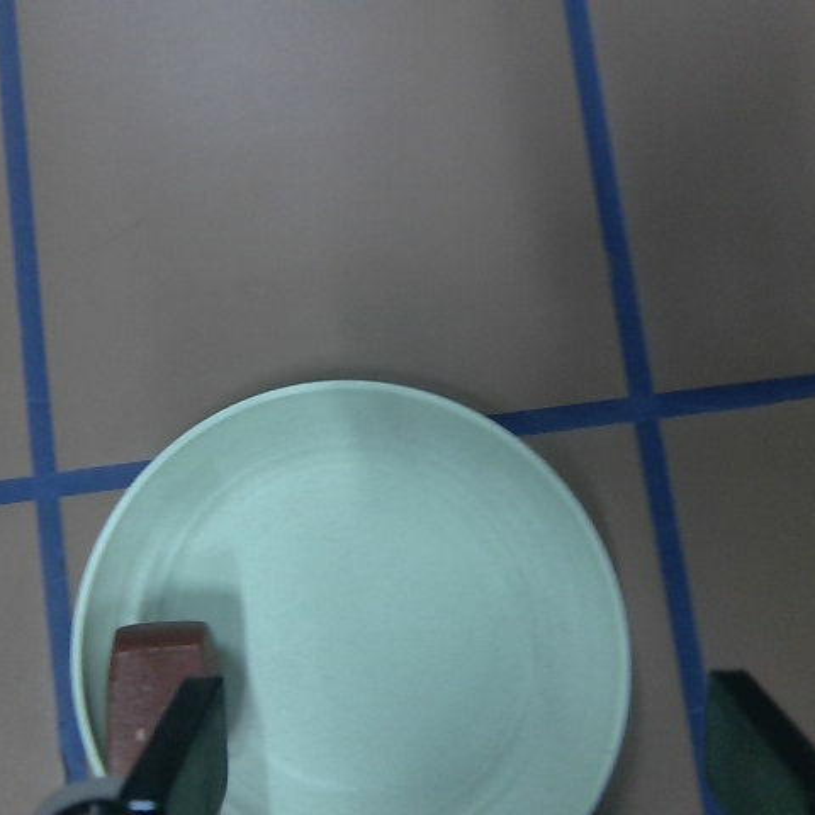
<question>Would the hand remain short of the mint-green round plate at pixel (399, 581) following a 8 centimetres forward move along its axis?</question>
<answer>yep</answer>
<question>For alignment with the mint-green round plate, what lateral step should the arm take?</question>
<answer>left: 1.2 centimetres</answer>
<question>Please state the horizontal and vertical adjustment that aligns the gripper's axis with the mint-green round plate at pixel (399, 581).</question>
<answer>left: 1.2 centimetres; down: 2.4 centimetres</answer>
